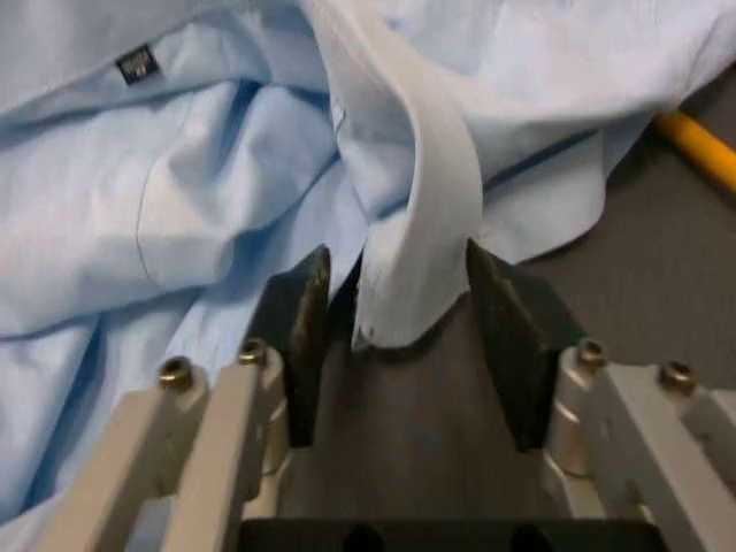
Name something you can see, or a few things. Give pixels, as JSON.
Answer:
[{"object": "shirt", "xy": [171, 196]}, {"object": "orange hanger", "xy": [696, 151]}]

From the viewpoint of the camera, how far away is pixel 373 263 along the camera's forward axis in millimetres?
142

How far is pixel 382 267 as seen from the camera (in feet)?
0.46

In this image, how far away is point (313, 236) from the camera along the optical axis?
0.17 metres

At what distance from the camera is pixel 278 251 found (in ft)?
0.54
